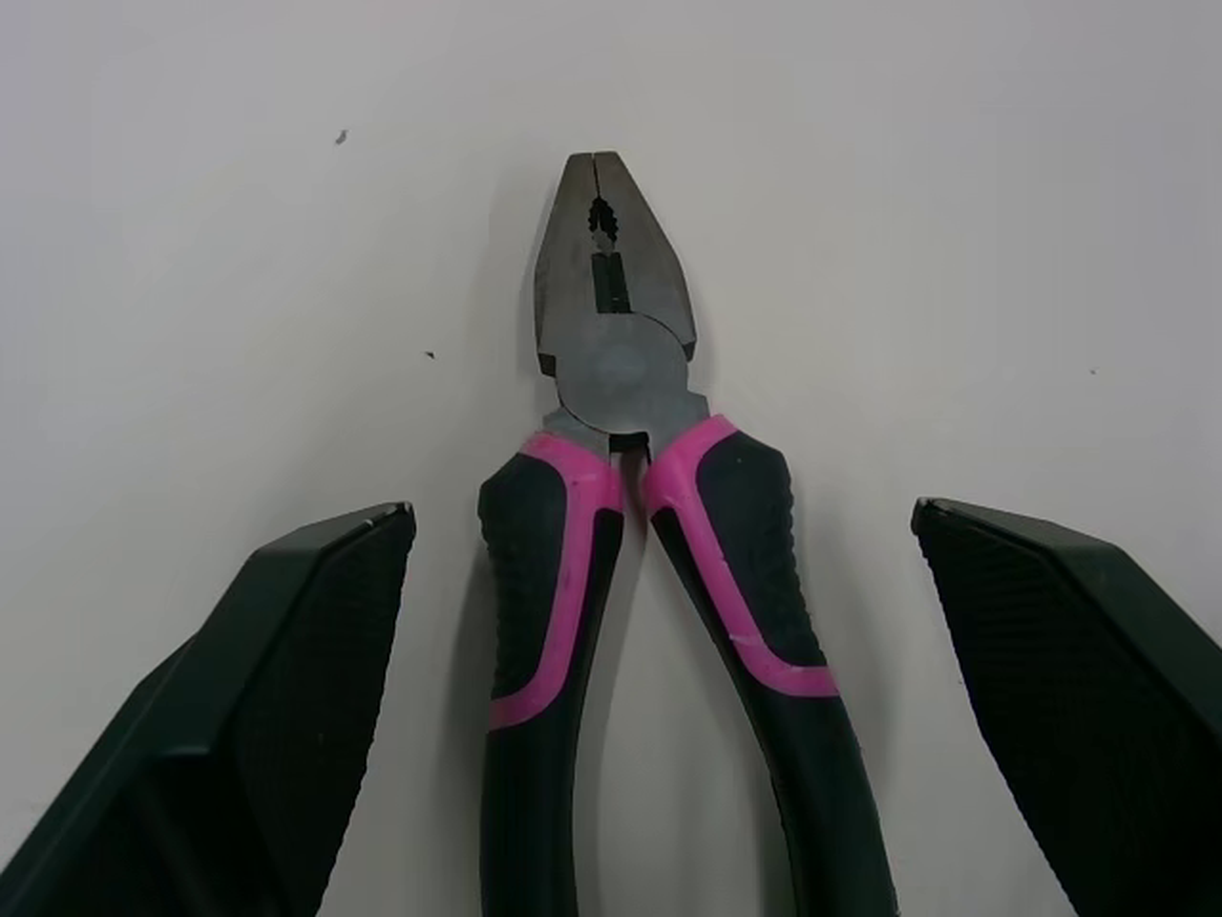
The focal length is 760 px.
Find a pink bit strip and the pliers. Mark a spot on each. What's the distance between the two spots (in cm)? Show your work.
Pink bit strip: at (592, 482), depth ≈ 11.6 cm
Pliers: at (613, 306), depth ≈ 13.3 cm
Difference across the image ≈ 3.1 cm
Depth difference = 13.3 - 11.6 = 1.7 cm
Straight-line distance = √(difference across the image² + depth difference²) = √(3.1² + 1.7²) = 3.5 cm
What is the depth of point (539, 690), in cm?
10.2
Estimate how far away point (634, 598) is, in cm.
13.0
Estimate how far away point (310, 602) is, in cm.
6.9
